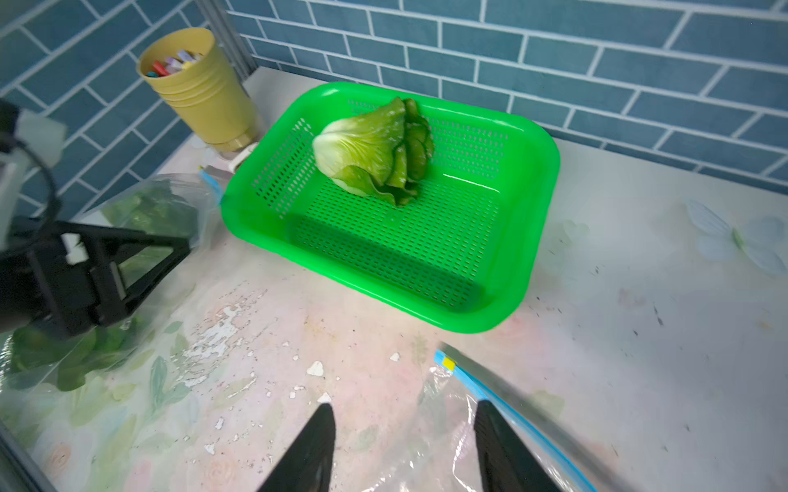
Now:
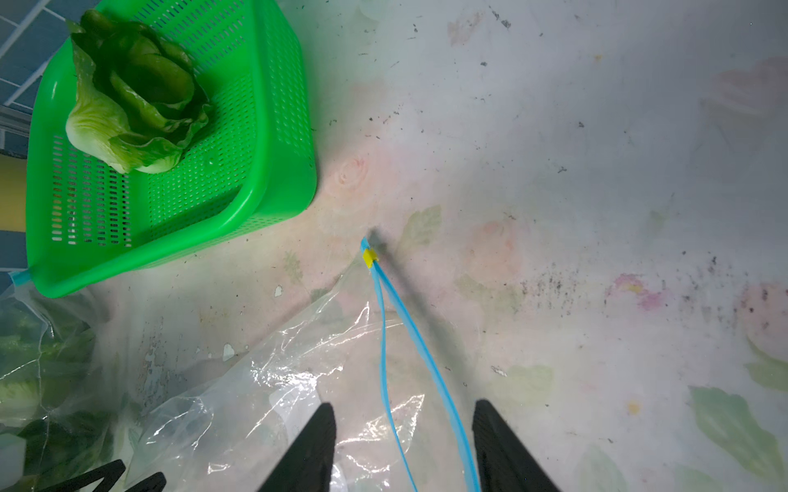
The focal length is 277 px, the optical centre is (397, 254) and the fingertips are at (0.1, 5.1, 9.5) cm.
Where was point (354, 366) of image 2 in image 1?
[434, 473]
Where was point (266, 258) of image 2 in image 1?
[399, 323]
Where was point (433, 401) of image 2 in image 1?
out of view
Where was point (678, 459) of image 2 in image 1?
out of view
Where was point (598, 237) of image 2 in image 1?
out of view
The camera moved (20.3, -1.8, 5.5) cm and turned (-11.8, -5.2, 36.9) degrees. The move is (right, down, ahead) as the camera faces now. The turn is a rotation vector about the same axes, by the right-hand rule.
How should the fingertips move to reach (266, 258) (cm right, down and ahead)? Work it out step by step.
In image 1: (399, 323)
Lens distortion: small
Without the rotation = (399, 323) rotated by (11.8, 5.2, -36.9) degrees = (445, 246)
Parallax in x = 445 − 266 = 179 px
Pixels from centre = 445 − 397 = 48 px
Depth = (focal length × move right − pixels from centre × move ahead) / parallax = (277 × 20.3 − 48 × 5.5) / 179 = (5623.1 − 264) / 179 = 5359.1 / 179 = 29.9 cm
Right of the camera = (x − centre x) × depth / focal length = (266 − 397) × 29.9 / 277 = -14.1 cm
Down from the camera = (y − centre y) × depth / focal length = (258 − 254) × 29.9 / 277 = 0.4 cm
Offset = (right, down, depth) − fingertips = (-14.1, 0.4, 29.9) − (0.1, 5.1, 9.5) = (-14.2, -4.7, 20.4) cm
Between the fingers? no
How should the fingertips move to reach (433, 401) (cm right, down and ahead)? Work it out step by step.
In image 1: out of view, so can't triangulate
Estimated depth ≈ 22.4 cm
Right of the camera ≈ 2.9 cm
Down from the camera ≈ 11.1 cm
Offset = (right, down, depth) − fingertips = (2.9, 11.1, 22.4) − (0.1, 5.1, 9.5) = (2.8, 6.0, 12.9) cm
Between the fingers? no
